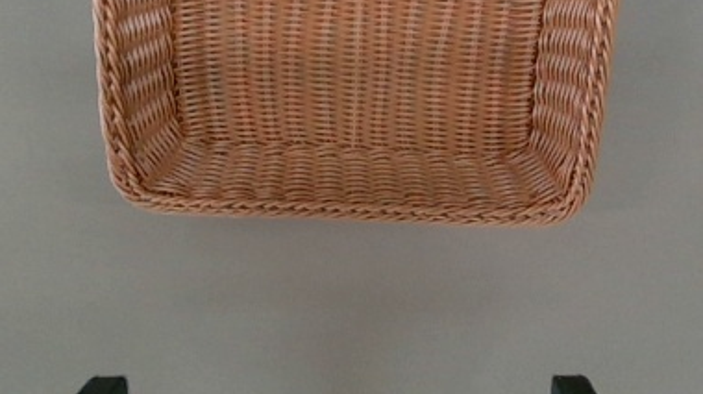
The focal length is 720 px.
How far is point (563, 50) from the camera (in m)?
0.519
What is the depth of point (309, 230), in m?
0.581
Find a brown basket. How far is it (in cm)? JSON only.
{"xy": [337, 37], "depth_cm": 53.4}
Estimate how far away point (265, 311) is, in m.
0.601
